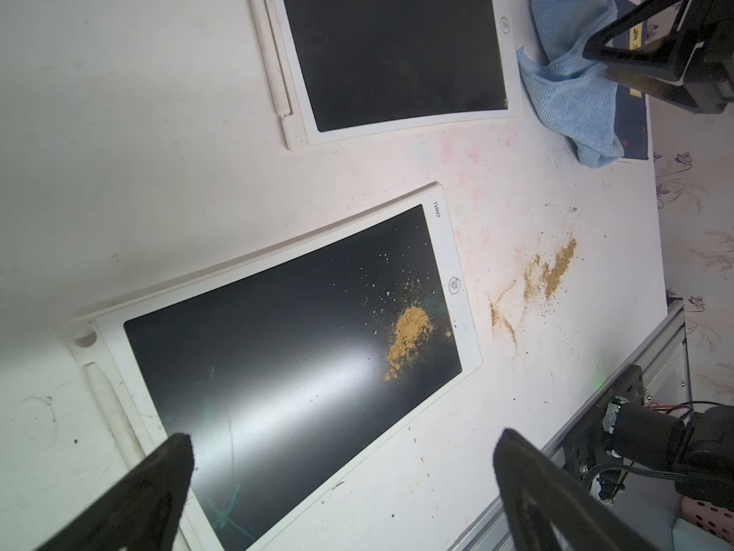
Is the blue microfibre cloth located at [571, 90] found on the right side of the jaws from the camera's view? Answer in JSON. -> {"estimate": true}
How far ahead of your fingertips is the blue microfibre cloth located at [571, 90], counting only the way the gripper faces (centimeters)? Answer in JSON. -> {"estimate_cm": 28.6}
